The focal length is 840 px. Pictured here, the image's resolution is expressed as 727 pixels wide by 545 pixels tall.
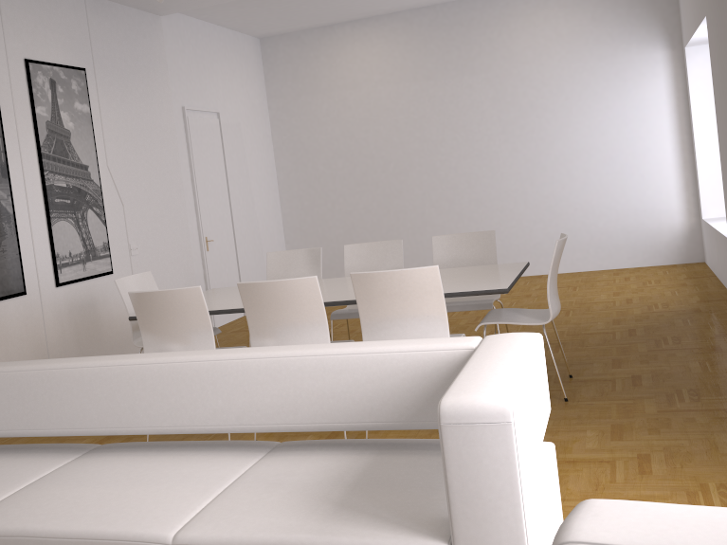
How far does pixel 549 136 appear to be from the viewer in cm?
1028

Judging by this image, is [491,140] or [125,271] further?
[491,140]

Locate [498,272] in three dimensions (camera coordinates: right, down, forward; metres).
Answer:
(0.85, 0.00, 5.38)

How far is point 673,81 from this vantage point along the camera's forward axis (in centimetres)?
980

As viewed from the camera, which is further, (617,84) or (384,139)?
(384,139)

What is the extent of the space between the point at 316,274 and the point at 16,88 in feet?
8.80

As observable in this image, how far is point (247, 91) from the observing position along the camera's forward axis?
10.6 metres

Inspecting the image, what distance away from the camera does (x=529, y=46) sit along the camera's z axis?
10.2m

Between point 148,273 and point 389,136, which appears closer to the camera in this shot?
point 148,273

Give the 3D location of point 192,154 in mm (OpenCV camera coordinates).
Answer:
(-1863, -1293, 9040)

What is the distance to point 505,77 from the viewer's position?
10.3 meters

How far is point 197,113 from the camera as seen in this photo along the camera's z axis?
30.4ft

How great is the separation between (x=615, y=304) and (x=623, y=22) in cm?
385

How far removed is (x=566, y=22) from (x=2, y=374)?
8.56 m

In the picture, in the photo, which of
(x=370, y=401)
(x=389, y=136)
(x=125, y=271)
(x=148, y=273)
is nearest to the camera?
(x=370, y=401)

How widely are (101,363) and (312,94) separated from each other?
846 cm

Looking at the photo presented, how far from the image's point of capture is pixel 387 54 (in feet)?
35.1

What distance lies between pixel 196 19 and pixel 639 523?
9.08 m

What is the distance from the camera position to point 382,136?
10854 millimetres

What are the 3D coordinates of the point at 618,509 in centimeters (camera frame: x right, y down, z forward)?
(39, 36, 133)

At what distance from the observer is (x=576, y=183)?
10.3m

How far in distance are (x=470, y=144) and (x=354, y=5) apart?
2.24 metres

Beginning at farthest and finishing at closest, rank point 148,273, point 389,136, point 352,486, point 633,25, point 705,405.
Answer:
point 389,136, point 633,25, point 148,273, point 705,405, point 352,486
